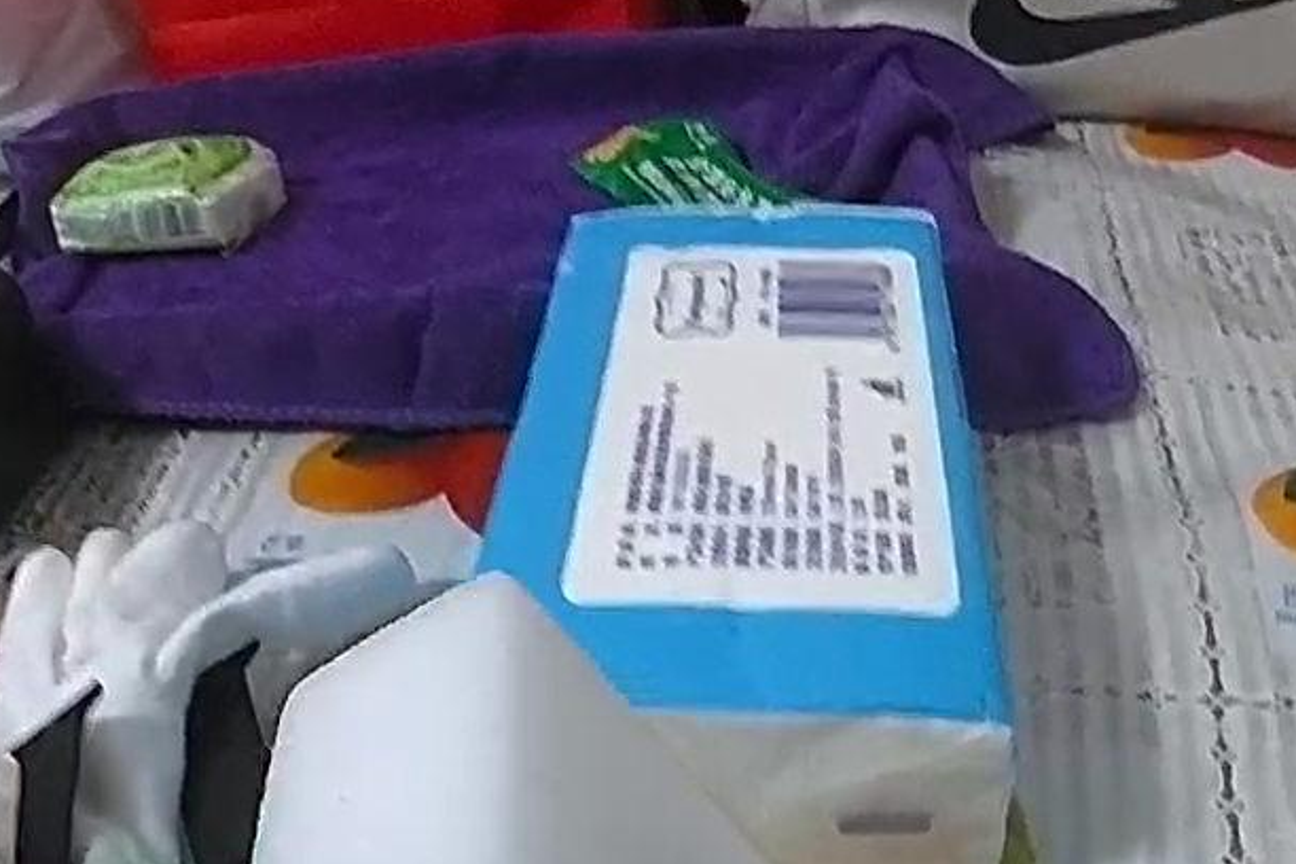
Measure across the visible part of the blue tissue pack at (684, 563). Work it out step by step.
Real span ≈ 8.6 cm
Opposite edges: (481, 567), (994, 557)
Span in the image = sqrt((994 - 481)^2 + (567 - 557)^2) = 513 px
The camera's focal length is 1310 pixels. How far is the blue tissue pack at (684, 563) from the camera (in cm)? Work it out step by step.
Depth = focal length * real span / span in the image = 1310 * 8.6 / 513 = 22.0 cm
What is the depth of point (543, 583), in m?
0.21
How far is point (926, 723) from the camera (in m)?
0.19
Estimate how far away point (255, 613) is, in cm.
26.8
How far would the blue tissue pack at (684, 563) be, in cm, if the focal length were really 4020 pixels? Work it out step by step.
Depth = focal length * real span / span in the image = 4020 * 8.6 / 513 = 67.4 cm
